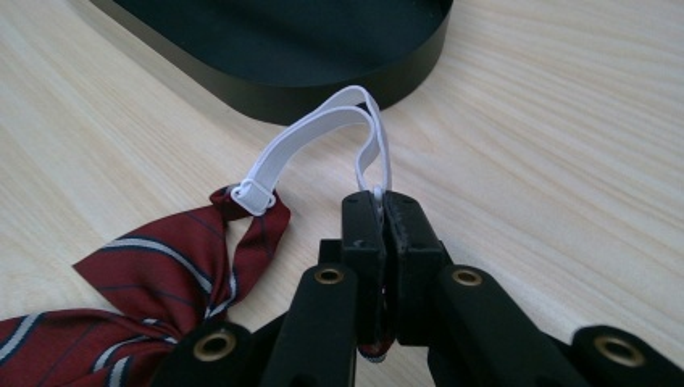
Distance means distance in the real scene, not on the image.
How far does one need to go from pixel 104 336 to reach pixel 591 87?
0.250 m

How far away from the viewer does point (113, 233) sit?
0.524 ft

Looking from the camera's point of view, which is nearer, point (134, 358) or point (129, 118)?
point (134, 358)

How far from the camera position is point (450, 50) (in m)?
0.199

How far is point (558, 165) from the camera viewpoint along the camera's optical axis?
0.528 ft

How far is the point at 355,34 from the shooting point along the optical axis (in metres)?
0.206

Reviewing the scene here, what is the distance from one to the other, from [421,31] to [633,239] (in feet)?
0.484

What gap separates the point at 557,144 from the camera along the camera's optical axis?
6.55 inches

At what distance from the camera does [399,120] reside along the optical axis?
179 mm

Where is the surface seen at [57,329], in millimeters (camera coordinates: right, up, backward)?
(-109, -52, -133)

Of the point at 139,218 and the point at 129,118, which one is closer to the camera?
the point at 139,218

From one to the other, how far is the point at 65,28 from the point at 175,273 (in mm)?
208

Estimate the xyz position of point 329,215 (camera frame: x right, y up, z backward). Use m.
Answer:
(-0.005, -0.010, -0.157)

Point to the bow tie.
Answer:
[157,273]

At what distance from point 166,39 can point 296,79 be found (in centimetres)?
6.7

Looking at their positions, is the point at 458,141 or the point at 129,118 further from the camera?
the point at 129,118

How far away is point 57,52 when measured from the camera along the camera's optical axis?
0.220m

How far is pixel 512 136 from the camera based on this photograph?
0.170 meters
